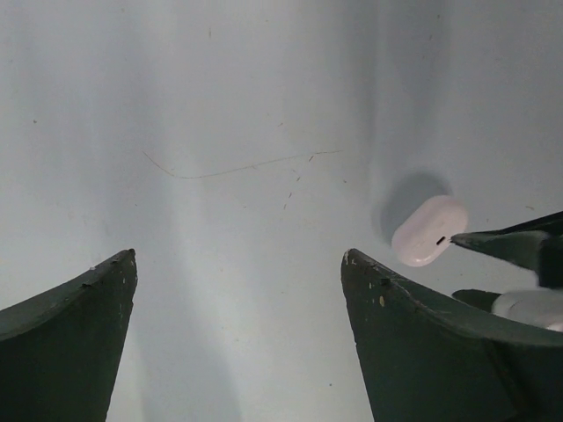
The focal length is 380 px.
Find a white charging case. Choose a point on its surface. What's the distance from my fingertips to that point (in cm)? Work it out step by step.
Where the fingertips would meet: pixel (237, 260), depth ≈ 14.9 cm
White charging case: pixel (437, 221), depth ≈ 31.7 cm
Ahead = object depth − fingertip depth = 31.7 − 14.9 = 16.8 cm
Right of the fingertips ≈ 16.6 cm
Down from the fingertips ≈ -1.0 cm
Straight-line distance = √(ahead² + right² + down²) = √(16.8² + 16.6² + (-1.0)²) = 23.6 cm
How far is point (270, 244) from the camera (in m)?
0.33
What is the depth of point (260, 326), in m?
0.35
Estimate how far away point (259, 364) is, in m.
0.36
